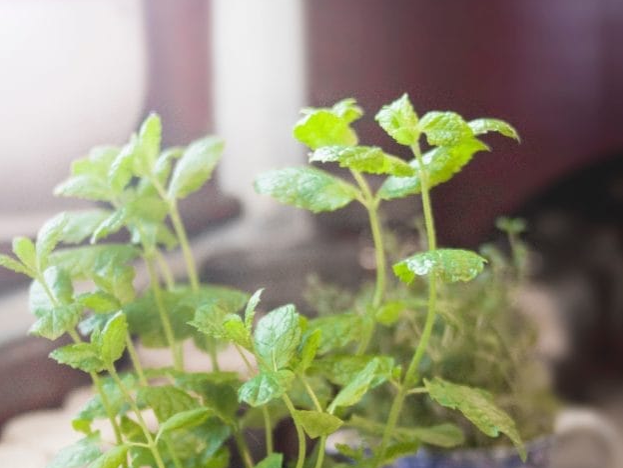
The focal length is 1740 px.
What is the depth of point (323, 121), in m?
0.587
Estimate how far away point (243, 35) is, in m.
0.768
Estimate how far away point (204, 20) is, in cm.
74.3
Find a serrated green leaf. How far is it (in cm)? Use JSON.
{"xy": [432, 168], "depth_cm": 58.2}
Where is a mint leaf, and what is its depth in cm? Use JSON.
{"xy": [363, 160], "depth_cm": 56.8}
